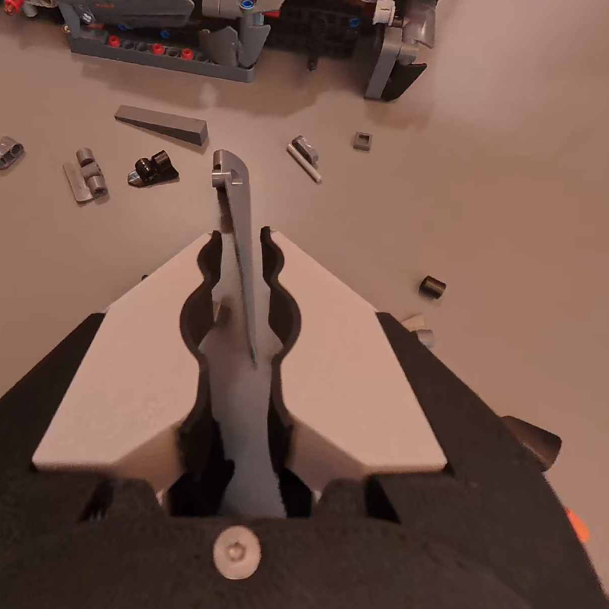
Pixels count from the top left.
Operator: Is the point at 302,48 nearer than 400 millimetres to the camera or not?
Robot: yep
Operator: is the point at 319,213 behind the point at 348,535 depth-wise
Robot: yep
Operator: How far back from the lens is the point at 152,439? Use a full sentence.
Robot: In camera coordinates, the point at 152,439 has a depth of 65 millimetres.
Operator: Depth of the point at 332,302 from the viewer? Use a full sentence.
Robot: The camera sees the point at 332,302 at a depth of 100 millimetres.
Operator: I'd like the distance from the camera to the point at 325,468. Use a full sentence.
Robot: The camera's distance to the point at 325,468 comes out to 72 millimetres.
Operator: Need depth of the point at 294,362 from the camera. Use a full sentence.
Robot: Relative to the camera, the point at 294,362 sits at a depth of 83 millimetres.
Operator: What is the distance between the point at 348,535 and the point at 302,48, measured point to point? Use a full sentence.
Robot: In the real scene, the point at 348,535 and the point at 302,48 are separated by 232 millimetres, point to point.
